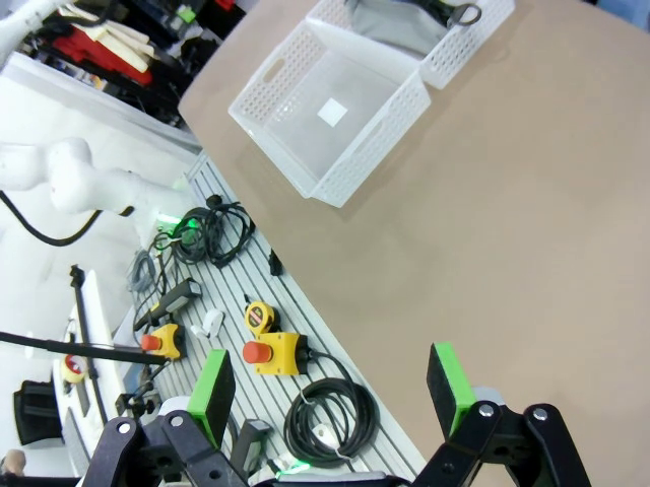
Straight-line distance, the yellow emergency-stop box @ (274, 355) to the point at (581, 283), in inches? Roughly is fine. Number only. 19
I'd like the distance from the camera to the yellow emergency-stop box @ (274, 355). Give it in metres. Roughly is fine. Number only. 0.61
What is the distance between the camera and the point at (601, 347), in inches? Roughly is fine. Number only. 11
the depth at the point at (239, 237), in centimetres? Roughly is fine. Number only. 81
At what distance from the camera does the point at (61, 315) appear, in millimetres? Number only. 1650
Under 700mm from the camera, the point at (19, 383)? Nope.
